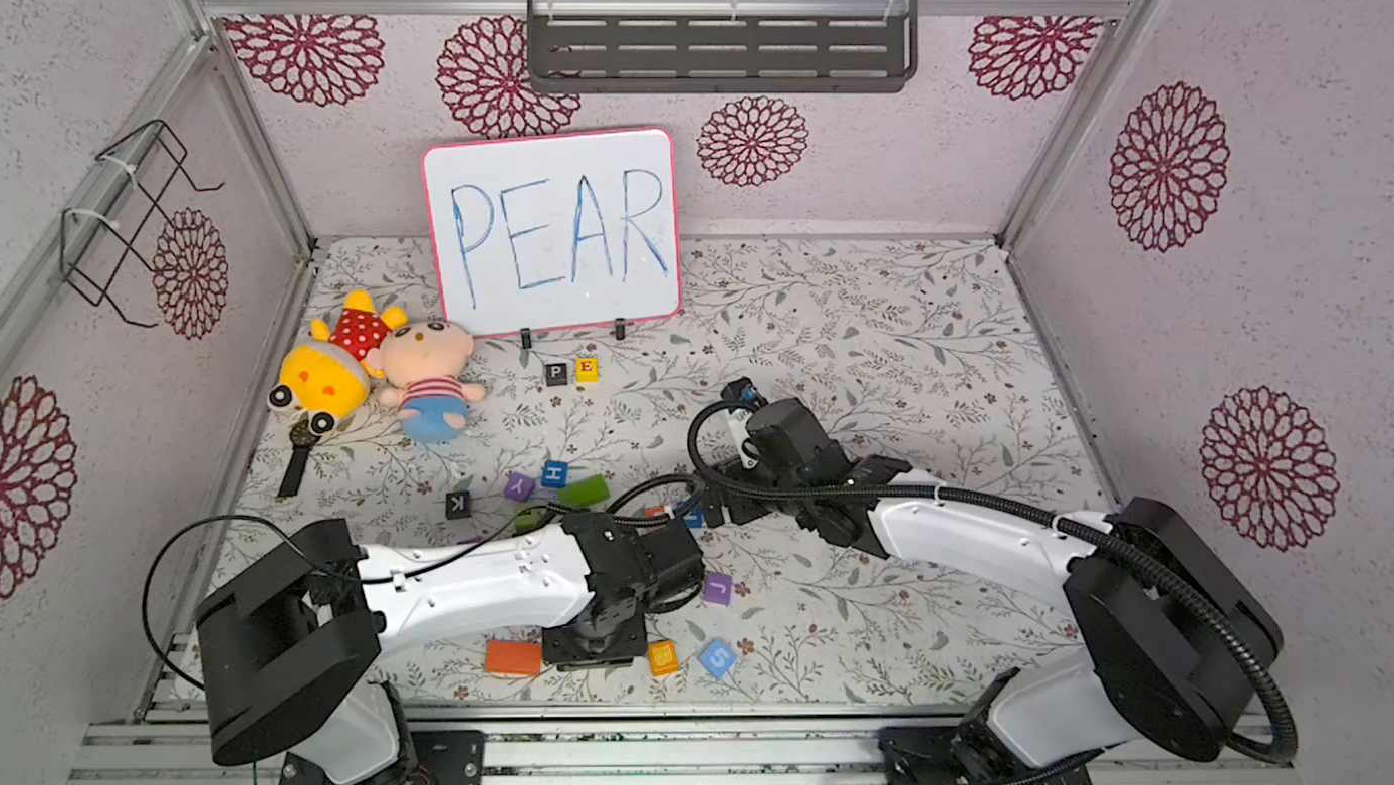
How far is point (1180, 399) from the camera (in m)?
0.917
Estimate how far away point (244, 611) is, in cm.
45.3
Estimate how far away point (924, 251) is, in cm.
123.1
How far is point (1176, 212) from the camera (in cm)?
92.3
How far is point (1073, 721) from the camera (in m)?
0.562
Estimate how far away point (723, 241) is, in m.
1.248
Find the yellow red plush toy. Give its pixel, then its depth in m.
(326, 378), 0.984 m
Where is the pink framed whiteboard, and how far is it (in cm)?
(556, 230), 106.2 cm
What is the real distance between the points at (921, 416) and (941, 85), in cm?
47.5
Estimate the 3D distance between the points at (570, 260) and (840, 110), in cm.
45.8
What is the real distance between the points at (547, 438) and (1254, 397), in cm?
81.2
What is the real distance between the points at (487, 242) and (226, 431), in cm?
45.9
